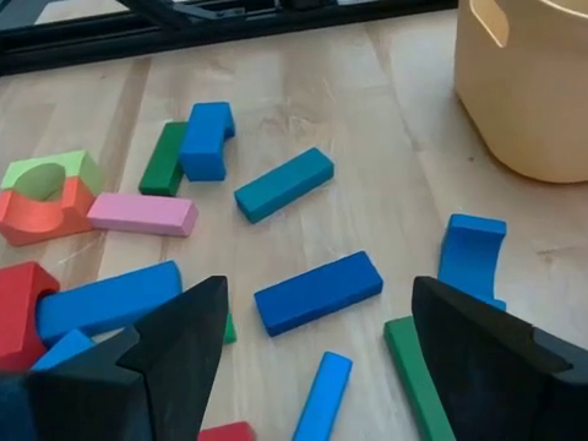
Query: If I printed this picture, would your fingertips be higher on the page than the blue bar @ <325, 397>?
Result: yes
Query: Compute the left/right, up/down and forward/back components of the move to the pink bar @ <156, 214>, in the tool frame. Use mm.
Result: 100 to the left, then 38 down, then 163 forward
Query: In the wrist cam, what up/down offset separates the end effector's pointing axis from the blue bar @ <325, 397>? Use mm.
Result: 85 down
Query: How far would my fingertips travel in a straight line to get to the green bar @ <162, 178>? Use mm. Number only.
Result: 217
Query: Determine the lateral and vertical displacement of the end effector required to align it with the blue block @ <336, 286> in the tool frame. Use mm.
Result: 19 to the right, then 60 down
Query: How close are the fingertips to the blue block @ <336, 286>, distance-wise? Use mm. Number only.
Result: 122
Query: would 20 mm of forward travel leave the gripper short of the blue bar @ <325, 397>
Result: yes
